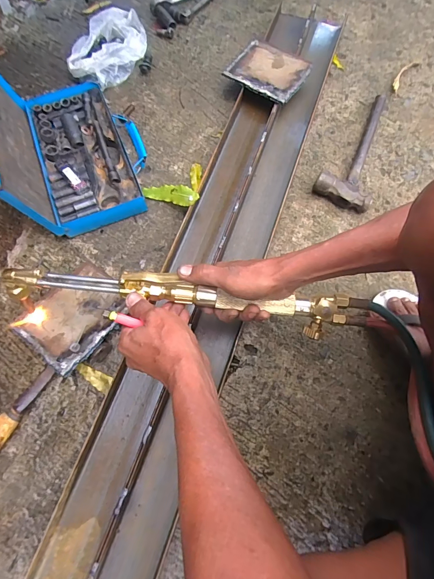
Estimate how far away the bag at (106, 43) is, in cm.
73.5
